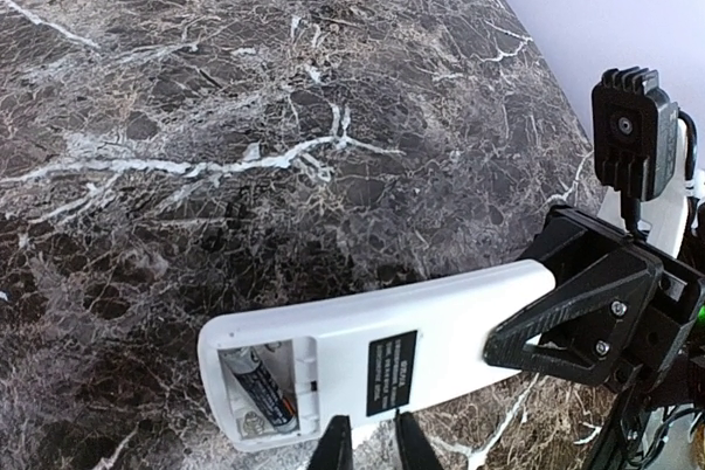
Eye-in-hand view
(1) how far from the batteries at (x=267, y=388) are the gripper tips right now
Round it.
Solution: 4cm
